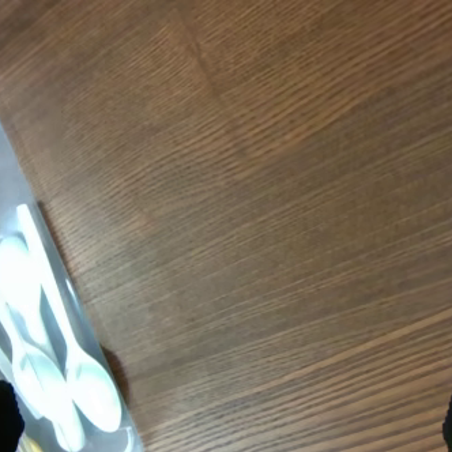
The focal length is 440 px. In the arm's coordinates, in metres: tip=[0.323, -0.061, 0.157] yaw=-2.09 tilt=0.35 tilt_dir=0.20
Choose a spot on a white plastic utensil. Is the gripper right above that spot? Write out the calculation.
White plastic utensil: pixel (94, 395)
Where the gripper would land: (301, 255)
Error right in the image ≈ -0.140 m
Error up in the image ≈ -0.106 m
Image right, in the arm's axes = (cos(yaw), sin(yaw)) = (cos(-2.09), sin(-2.09)) = (-0.496, -0.868)
Image up, in the arm's axes = (-sin(yaw), cos(yaw)) = (0.868, -0.496)
Move = error right * image right + error up * image up = -0.140 * (-0.496, -0.868) + (-0.106) * (0.868, -0.496) = (-0.023, 0.174) m
New position = tip + move = (0.323, -0.061) + (-0.023, 0.174) = (0.300, 0.113) m
Distance to move = sqrt((-0.023)^2 + 0.174^2) = 0.176 m
Lined up (within 0.02 m)? 0.176 >= 0.02, so no
